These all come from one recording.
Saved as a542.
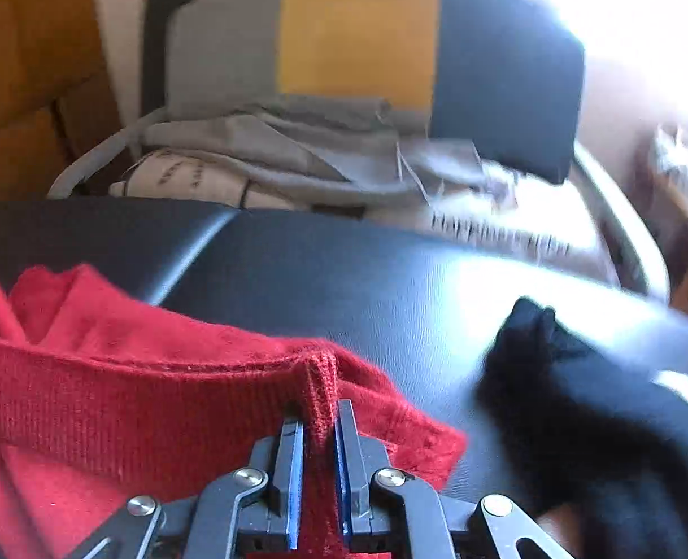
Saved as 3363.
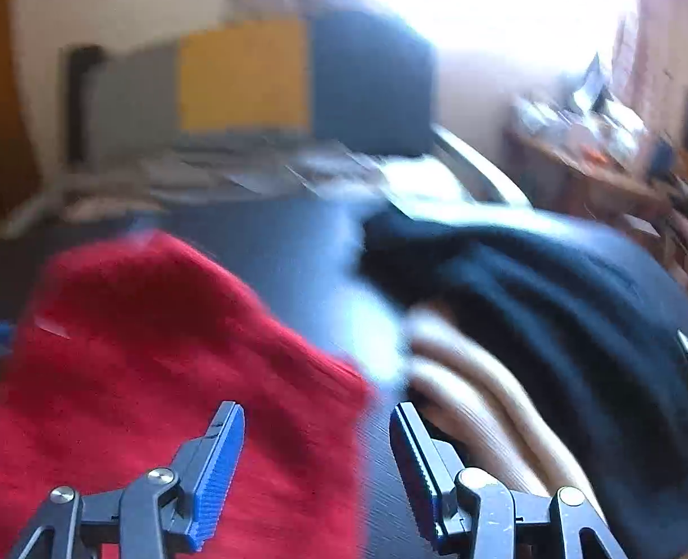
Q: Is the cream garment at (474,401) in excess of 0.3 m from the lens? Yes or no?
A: no
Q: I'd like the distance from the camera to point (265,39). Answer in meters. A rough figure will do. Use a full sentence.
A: The photo places point (265,39) at a depth of 0.83 m.
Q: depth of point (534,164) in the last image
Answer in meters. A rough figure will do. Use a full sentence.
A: Seen from the camera, point (534,164) in the last image lies at a depth of 1.14 m.
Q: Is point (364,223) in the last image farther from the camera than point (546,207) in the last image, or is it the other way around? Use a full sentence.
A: Out of point (364,223) in the last image and point (546,207) in the last image, the one further from the camera is point (546,207) in the last image.
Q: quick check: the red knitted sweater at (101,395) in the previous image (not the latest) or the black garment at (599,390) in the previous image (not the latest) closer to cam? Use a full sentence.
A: In the depth comparison of the red knitted sweater at (101,395) in the previous image (not the latest) and the black garment at (599,390) in the previous image (not the latest), the closer one is the red knitted sweater.
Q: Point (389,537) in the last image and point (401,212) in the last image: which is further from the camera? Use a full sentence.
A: For point (389,537) in the last image versus point (401,212) in the last image, the deeper object is point (401,212) in the last image.
